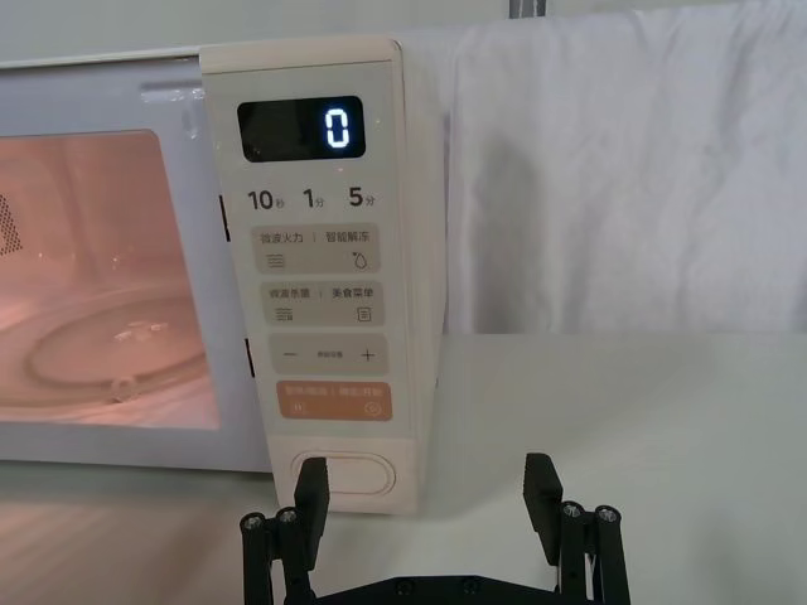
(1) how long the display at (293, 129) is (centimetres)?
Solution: 5.2cm
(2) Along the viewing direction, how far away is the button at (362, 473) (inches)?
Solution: 10.6in
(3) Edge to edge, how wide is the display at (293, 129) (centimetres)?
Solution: 2.3cm
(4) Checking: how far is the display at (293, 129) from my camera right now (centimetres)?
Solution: 20.4cm
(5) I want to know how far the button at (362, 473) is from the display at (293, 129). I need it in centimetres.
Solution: 17.8cm
